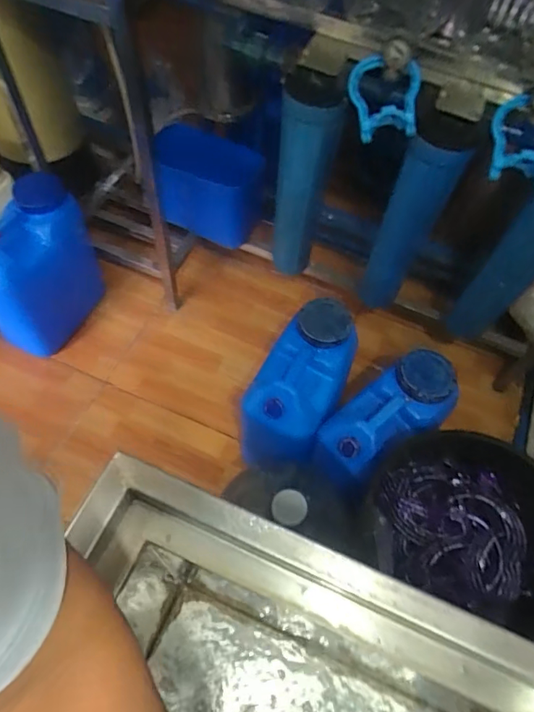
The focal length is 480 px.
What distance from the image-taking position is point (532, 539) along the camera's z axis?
2.717 ft

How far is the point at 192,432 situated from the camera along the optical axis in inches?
53.37

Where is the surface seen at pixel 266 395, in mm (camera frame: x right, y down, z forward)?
(-2, 82, 987)

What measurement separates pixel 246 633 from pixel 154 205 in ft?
3.78

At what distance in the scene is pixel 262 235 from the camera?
1594 mm

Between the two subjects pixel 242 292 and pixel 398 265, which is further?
pixel 242 292

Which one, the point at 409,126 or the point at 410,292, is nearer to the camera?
the point at 409,126

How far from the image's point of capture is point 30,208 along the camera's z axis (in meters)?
1.14

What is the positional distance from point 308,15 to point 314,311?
0.55 metres

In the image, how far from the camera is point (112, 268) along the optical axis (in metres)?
1.61

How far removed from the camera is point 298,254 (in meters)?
1.30

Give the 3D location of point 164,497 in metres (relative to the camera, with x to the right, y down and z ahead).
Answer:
(-0.086, 0.119, 0.402)

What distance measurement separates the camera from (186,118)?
119.7cm

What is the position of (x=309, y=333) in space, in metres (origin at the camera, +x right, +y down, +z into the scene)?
(0.092, -0.049, 1.038)

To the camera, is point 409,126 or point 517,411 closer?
point 409,126

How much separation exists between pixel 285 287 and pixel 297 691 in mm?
1162

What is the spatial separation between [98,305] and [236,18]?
873 mm

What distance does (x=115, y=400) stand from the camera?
4.510 feet

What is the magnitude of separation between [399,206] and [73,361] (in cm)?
100.9

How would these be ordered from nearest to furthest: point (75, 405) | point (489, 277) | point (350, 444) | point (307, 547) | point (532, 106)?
point (307, 547), point (532, 106), point (350, 444), point (489, 277), point (75, 405)

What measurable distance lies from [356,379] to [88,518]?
1246mm

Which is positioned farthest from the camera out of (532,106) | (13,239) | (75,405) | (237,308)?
(237,308)

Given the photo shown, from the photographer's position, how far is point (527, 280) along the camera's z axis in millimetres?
976
